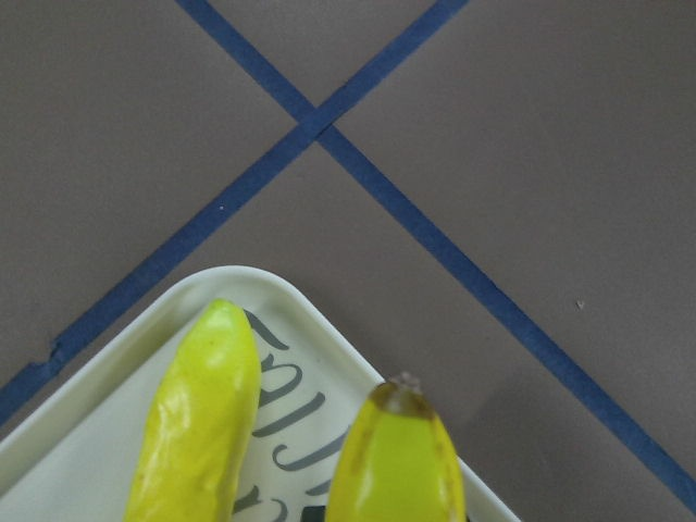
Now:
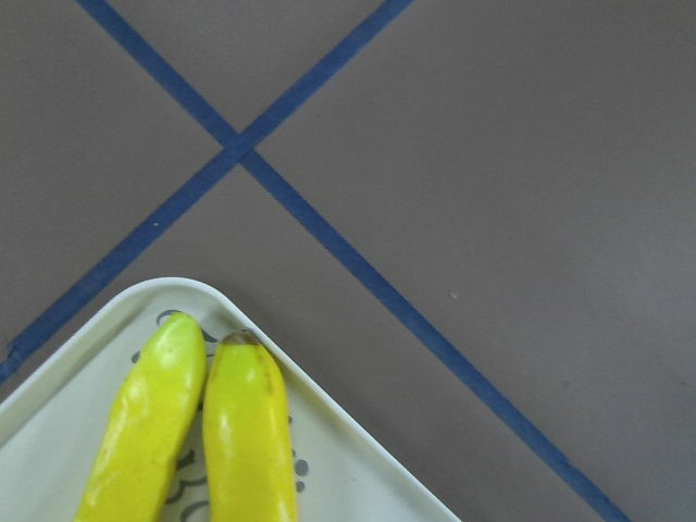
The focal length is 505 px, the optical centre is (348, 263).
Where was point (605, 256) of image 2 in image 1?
out of view
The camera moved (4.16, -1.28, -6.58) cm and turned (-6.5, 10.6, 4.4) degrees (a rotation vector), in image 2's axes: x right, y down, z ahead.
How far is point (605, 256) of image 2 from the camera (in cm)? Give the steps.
In image 1: out of view, so can't triangulate
Estimated depth ≈ 28.1 cm
